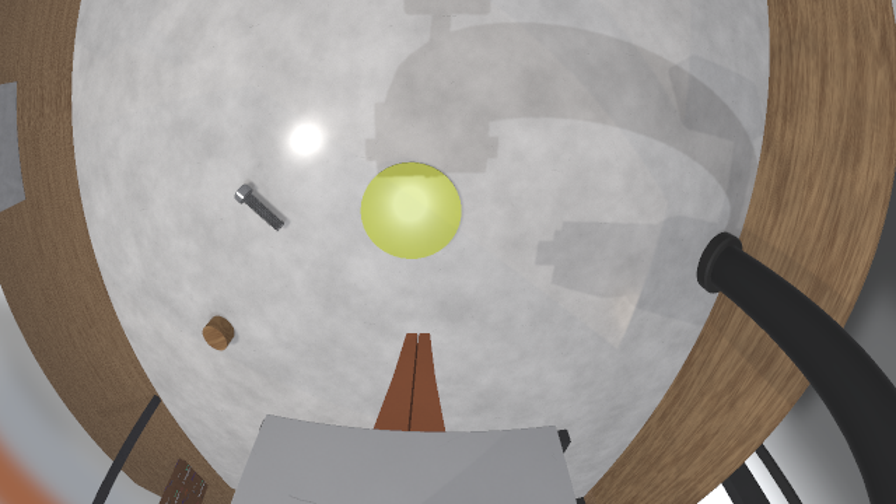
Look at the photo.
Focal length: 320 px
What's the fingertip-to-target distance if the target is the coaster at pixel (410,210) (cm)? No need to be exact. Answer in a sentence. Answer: Distance from the claw tips to the coaster at pixel (410,210) is estimated at 17 centimetres.
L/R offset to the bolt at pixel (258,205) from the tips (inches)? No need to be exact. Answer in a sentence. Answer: To be in line with the bolt at pixel (258,205), the fingertips should slide 6 inches left.
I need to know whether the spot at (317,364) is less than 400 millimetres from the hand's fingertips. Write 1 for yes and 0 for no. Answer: 1
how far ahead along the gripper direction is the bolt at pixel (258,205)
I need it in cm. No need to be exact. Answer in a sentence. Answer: Along where the gripper points, the separation between its tips and the bolt at pixel (258,205) is 15 centimetres.
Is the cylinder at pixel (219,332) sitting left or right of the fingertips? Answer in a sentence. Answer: Relative to my fingers, the cylinder at pixel (219,332) is on my left.
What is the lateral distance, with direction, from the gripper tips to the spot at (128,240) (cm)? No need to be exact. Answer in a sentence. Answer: Relative to the jaws, the side-to-side position of the spot at (128,240) is 41 centimetres left.
